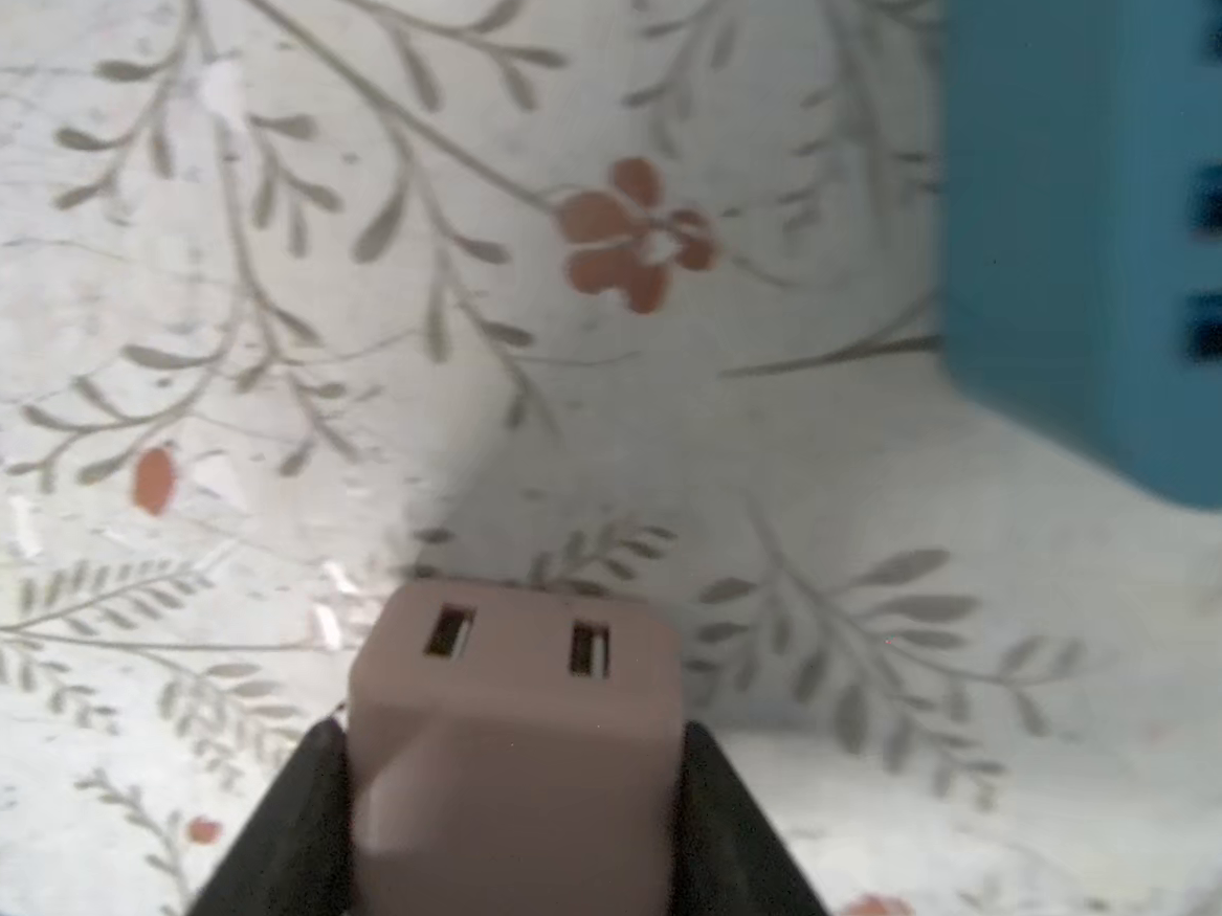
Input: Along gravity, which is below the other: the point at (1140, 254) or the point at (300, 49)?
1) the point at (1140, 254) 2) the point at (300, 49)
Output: 2
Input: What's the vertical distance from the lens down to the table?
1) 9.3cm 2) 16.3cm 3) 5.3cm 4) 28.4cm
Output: 1
